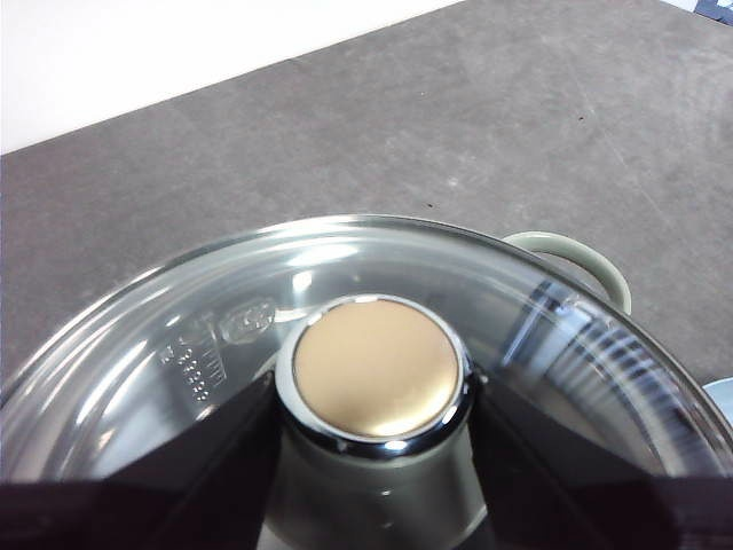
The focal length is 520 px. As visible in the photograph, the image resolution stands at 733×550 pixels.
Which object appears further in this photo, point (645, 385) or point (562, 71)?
point (562, 71)

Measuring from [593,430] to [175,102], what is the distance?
1.728 feet

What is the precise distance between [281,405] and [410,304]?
0.04 m

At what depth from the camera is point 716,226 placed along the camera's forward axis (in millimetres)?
453

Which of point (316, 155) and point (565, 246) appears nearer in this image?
point (565, 246)

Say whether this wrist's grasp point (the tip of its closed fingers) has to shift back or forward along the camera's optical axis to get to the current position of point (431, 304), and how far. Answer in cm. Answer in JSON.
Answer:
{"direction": "forward", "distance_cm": 5.2}

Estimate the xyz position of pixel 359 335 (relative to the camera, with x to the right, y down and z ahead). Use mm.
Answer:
(-4, 13, 115)

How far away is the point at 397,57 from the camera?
628mm

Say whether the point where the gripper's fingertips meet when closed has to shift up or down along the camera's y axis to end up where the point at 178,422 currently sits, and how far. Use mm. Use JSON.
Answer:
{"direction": "down", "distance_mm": 20}

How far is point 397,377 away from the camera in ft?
0.35

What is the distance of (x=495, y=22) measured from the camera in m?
0.70

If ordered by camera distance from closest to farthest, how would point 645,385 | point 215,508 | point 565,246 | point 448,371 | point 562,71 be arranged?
point 215,508, point 448,371, point 645,385, point 565,246, point 562,71

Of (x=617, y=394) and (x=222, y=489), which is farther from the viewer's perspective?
(x=617, y=394)

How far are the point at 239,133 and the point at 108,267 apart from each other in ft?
0.63

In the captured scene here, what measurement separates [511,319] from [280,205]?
31.0 centimetres

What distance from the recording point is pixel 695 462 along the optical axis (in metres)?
0.16

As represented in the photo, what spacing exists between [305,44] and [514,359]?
1.819ft

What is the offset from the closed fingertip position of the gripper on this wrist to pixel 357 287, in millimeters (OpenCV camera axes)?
(-6, -23, 55)

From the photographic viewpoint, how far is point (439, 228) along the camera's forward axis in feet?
0.64

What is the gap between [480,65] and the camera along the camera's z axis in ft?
2.04

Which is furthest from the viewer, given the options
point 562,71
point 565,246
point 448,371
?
point 562,71

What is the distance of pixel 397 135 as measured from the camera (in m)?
0.53

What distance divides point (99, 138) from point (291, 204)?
0.693 ft

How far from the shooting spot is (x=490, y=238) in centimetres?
19.2

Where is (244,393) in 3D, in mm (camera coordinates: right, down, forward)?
(-28, 25, 111)

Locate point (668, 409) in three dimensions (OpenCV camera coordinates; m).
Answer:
(0.092, 0.042, 0.164)

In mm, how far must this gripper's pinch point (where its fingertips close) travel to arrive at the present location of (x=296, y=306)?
62
